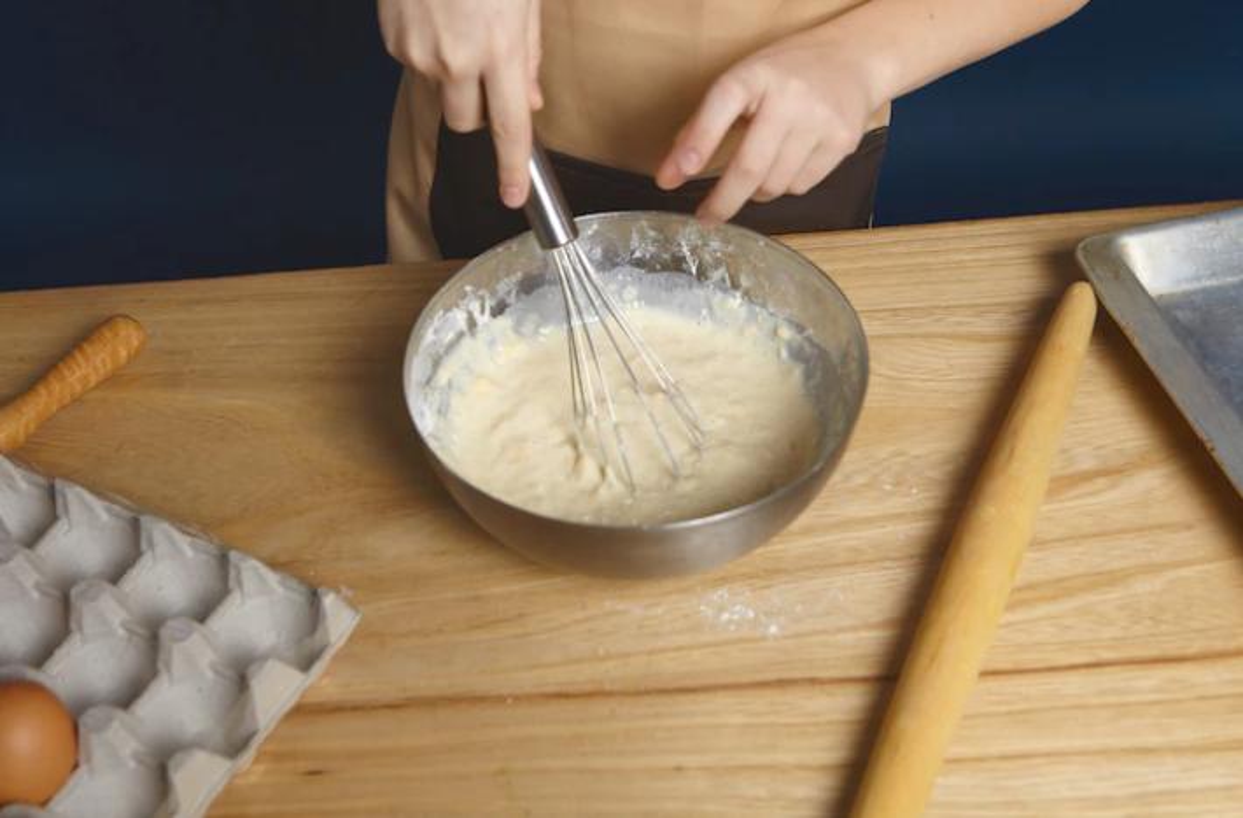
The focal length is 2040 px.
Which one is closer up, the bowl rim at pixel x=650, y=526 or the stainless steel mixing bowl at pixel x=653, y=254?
The bowl rim.

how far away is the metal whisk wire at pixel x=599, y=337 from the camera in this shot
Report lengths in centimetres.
114.0 centimetres.

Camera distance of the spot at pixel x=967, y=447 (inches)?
42.4 inches.

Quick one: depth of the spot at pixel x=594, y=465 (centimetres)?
104.7 centimetres.

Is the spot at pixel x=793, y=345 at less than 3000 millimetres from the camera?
Yep.

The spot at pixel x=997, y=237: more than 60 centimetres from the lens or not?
Yep.

